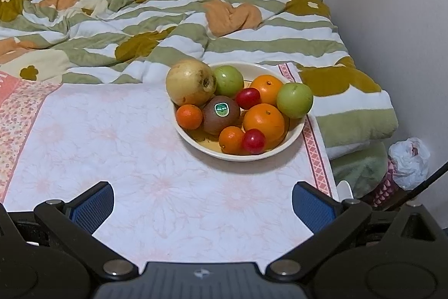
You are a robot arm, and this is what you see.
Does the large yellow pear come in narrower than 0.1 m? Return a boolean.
True
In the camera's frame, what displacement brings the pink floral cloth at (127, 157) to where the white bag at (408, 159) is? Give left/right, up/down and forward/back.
0.707 m to the right, 0.066 m down, 0.264 m forward.
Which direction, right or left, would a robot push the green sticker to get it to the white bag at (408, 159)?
Right.
